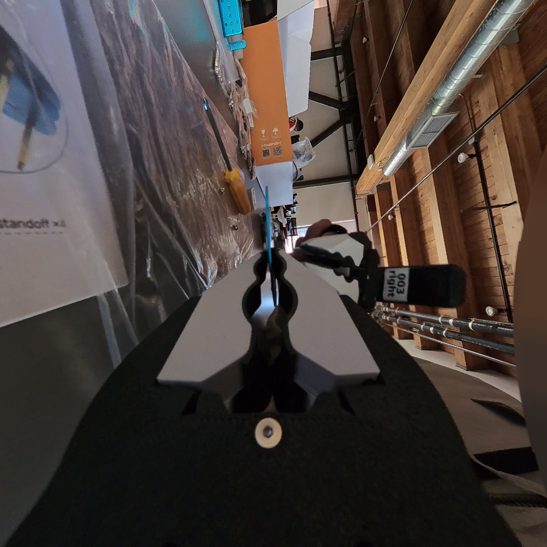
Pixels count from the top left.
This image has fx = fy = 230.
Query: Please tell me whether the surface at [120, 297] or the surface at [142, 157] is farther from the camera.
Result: surface at [142, 157]
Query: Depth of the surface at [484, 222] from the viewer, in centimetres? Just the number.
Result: 311.7
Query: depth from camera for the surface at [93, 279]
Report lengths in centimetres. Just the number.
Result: 7.5
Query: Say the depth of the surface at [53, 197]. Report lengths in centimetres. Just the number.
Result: 6.5
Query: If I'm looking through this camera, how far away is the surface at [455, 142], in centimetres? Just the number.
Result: 347.3
